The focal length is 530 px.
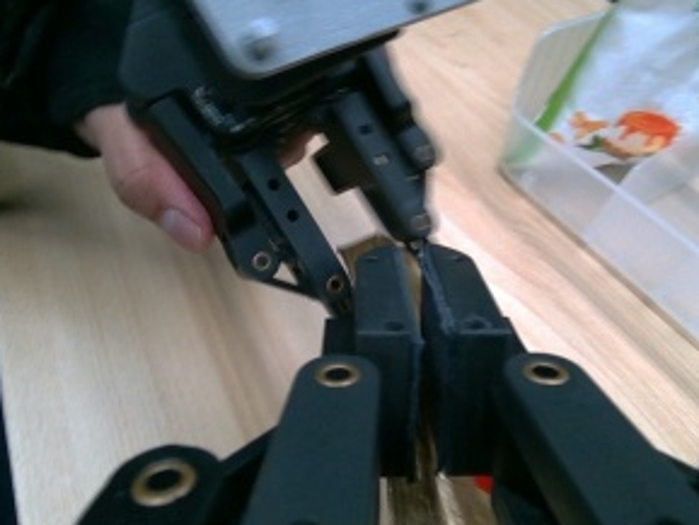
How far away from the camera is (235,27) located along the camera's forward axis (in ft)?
0.353

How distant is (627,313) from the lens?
0.286 meters

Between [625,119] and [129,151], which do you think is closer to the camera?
[129,151]

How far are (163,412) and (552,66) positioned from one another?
0.282 metres

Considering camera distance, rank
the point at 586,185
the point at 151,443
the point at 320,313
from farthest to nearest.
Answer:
the point at 586,185
the point at 320,313
the point at 151,443

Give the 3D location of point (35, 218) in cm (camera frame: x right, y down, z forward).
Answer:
(-16.4, -2.3, 27.8)

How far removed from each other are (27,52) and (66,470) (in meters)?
0.152

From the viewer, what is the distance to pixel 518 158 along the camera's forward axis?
0.320 meters

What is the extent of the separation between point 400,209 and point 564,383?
100 millimetres

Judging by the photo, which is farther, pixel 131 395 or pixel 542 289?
pixel 542 289

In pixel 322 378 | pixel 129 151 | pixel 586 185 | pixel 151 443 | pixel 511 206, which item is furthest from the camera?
pixel 511 206

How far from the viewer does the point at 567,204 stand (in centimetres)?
30.4

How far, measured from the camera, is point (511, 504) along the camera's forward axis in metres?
0.067

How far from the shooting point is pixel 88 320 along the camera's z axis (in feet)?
0.807

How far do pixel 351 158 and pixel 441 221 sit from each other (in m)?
0.158

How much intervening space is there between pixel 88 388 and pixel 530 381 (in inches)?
8.32

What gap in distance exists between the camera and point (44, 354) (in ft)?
0.765

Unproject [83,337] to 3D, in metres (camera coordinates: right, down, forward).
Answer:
(-0.119, 0.034, 0.240)

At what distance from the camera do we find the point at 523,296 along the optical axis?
285 millimetres

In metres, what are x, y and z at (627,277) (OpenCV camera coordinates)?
(0.157, 0.008, 0.291)

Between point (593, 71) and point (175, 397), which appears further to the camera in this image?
point (593, 71)

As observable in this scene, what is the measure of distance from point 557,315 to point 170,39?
0.750ft

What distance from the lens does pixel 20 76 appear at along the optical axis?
0.180 meters
